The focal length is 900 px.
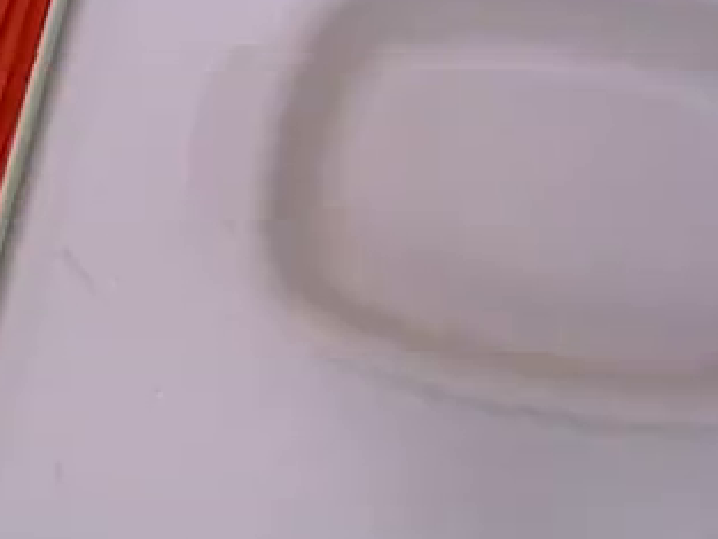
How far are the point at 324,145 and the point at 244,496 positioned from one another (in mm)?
135

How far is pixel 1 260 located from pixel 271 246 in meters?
0.129

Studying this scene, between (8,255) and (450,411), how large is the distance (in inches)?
7.46

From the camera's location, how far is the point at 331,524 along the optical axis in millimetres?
325

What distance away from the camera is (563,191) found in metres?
0.331

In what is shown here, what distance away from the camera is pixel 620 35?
32.9 centimetres

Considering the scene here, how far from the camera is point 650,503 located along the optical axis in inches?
12.28

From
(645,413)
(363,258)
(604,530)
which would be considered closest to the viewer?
(645,413)

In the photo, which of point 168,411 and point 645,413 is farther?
point 168,411

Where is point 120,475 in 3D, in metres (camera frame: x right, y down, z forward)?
(-0.092, 0.080, 0.339)

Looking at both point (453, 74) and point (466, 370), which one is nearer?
point (466, 370)

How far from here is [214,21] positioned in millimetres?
365

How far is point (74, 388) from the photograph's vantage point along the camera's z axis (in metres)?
0.347

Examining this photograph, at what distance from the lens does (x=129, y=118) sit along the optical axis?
0.363m

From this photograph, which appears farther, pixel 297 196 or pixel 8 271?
pixel 8 271

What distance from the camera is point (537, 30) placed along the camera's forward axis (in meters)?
0.335

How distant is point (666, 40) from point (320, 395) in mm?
174

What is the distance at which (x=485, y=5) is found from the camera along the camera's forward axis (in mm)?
329

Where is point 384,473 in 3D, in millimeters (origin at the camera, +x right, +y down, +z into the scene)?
(8, 73, 325)

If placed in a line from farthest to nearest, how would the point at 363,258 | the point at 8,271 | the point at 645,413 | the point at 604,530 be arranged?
the point at 8,271
the point at 363,258
the point at 604,530
the point at 645,413

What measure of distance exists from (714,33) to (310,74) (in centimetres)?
13.7

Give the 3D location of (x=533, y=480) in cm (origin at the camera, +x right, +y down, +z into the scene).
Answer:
(5.9, 7.3, 31.8)

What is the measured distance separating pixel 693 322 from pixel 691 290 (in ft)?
0.036
